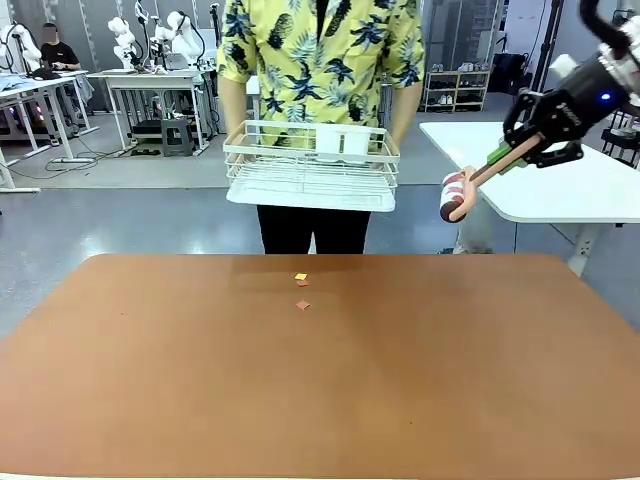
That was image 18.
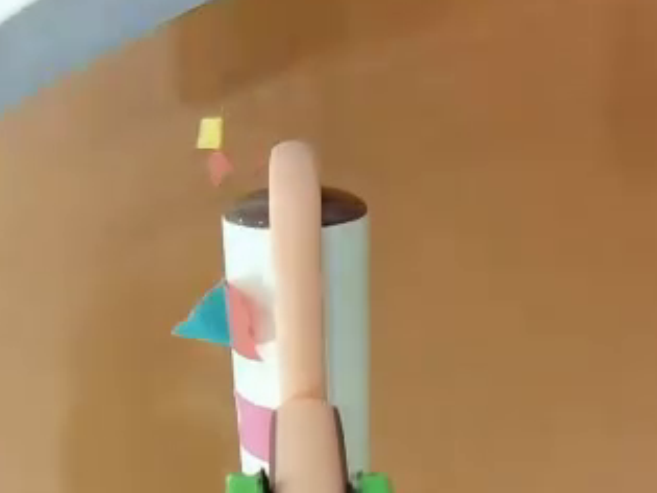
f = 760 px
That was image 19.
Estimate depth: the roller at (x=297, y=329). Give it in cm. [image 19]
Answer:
The roller at (x=297, y=329) is at a depth of 16.4 cm.
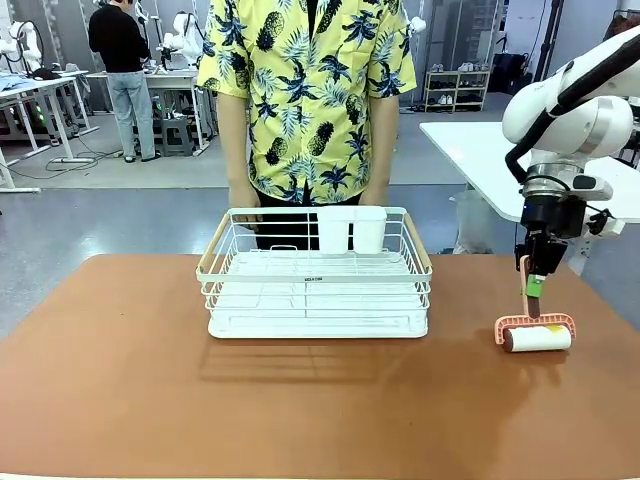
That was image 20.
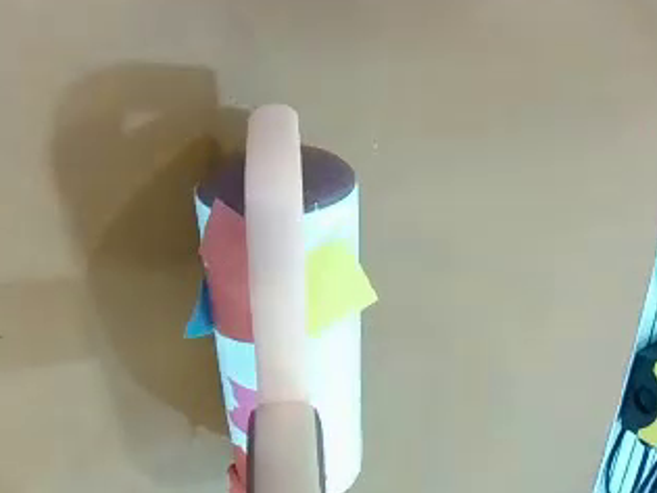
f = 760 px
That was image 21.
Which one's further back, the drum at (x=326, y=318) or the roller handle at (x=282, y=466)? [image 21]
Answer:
Comparing the roller handle at (x=282, y=466) and the drum at (x=326, y=318), the more distant object is the drum.
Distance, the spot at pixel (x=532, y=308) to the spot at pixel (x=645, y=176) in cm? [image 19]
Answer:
The straight-line distance between the spot at pixel (x=532, y=308) and the spot at pixel (x=645, y=176) is 10.5 cm.
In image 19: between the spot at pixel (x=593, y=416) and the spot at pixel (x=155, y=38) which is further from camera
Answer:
Checking the spot at pixel (x=593, y=416) against the spot at pixel (x=155, y=38), the farther from the camera turns out to be the spot at pixel (x=155, y=38).
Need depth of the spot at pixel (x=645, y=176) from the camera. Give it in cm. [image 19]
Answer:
Looking through the camera, the spot at pixel (x=645, y=176) is about 40.1 cm away.
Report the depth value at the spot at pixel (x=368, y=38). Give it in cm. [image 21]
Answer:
The distance from the camera to the spot at pixel (x=368, y=38) is 22.2 cm.
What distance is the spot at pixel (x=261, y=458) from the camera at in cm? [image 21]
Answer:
The depth of the spot at pixel (x=261, y=458) is 14.1 cm.
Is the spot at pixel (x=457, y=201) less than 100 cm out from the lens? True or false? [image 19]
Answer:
true
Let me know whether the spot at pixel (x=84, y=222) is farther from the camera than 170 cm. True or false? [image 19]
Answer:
false
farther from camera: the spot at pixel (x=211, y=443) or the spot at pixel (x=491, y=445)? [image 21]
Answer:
Between the spot at pixel (x=211, y=443) and the spot at pixel (x=491, y=445), the more distant from the lens is the spot at pixel (x=491, y=445).
